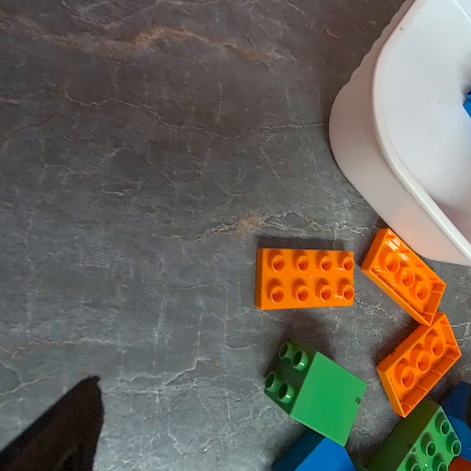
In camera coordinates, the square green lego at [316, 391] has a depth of 19.2 centimeters.
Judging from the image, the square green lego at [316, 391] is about 5.0 centimeters long.
